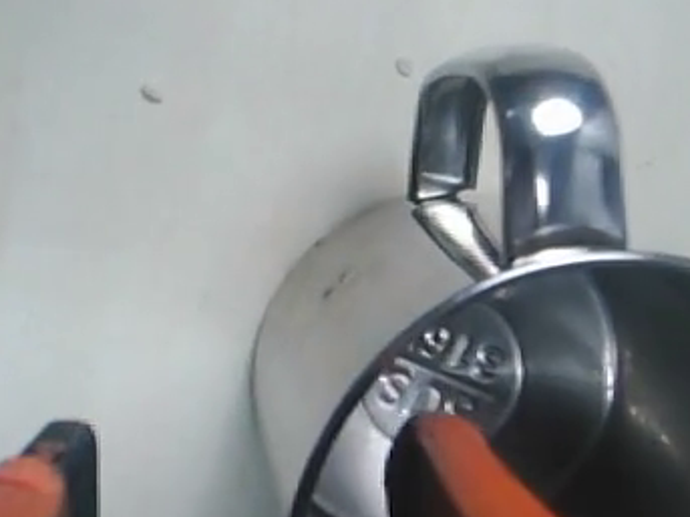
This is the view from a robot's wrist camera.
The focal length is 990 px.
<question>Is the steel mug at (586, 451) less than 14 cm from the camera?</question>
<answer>Nope</answer>
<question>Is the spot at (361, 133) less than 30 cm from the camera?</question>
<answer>Yep</answer>
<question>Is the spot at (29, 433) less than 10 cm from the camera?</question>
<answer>Nope</answer>
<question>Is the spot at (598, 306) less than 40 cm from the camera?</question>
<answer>Yep</answer>
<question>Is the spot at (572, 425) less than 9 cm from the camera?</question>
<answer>Nope</answer>
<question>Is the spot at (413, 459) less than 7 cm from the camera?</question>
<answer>Nope</answer>
